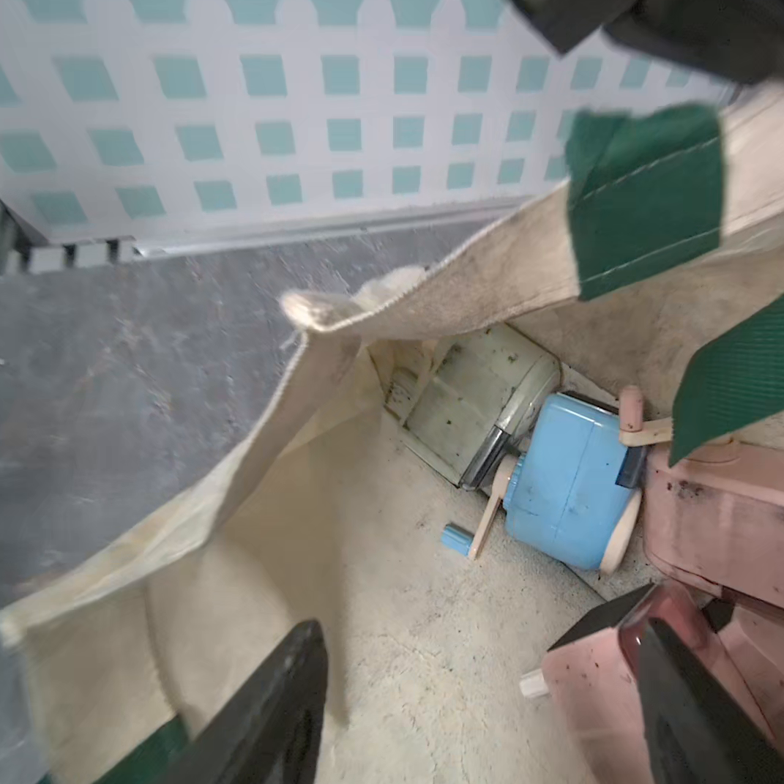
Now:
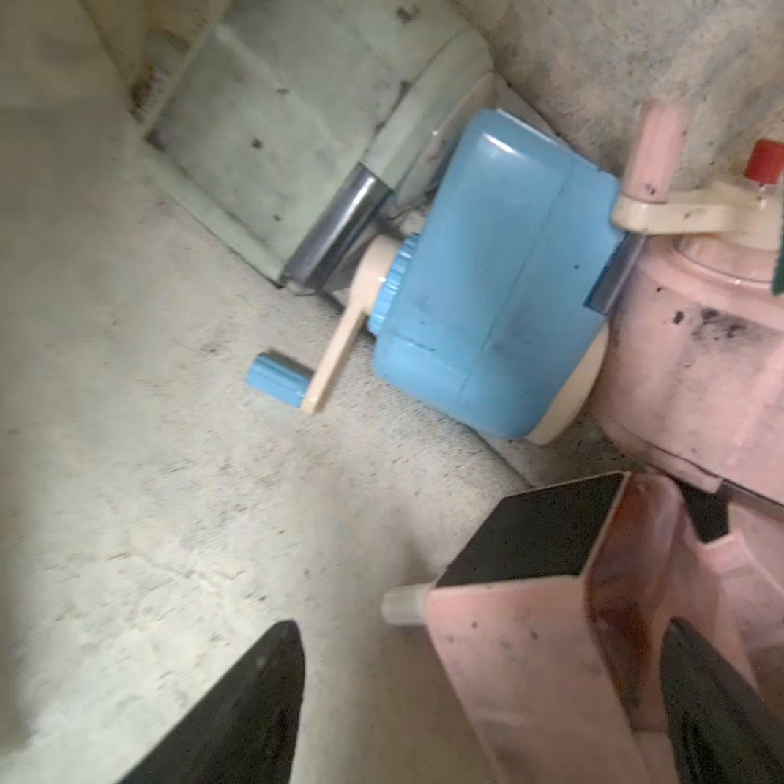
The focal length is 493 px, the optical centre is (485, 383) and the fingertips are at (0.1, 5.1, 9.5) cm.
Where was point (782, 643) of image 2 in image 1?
out of view
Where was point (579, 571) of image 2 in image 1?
[616, 624]
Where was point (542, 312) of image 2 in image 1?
[593, 489]
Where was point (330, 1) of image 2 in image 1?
[479, 359]
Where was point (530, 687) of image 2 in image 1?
[601, 704]
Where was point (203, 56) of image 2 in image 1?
[427, 389]
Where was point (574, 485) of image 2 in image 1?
[628, 593]
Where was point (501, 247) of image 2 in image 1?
[566, 457]
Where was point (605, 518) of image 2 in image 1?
[638, 602]
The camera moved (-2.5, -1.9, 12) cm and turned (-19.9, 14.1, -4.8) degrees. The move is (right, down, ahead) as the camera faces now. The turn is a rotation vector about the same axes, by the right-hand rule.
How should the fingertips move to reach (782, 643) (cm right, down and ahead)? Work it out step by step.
Match in image 1: out of view, so can't triangulate
Depth ≈ 14.3 cm
Right of the camera ≈ 8.6 cm
Down from the camera ≈ 7.1 cm
Offset = (right, down, depth) − fingertips = (8.6, 7.1, 14.3) − (0.1, 5.1, 9.5) = (8.5, 2.0, 4.8) cm
Would the fingertips close on that exact spot? no
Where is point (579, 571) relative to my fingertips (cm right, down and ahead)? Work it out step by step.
Match in image 1: (616, 624)
Lens distortion: small, but non-square pixels can throw off triangulation
Depth ≈ 11.0 cm
Right of the camera ≈ 2.1 cm
Down from the camera ≈ 3.9 cm
Offset = (right, down, depth) − fingertips = (2.1, 3.9, 11.0) − (0.1, 5.1, 9.5) = (2.0, -1.2, 1.5) cm
Would the fingertips close on that exact spot? no
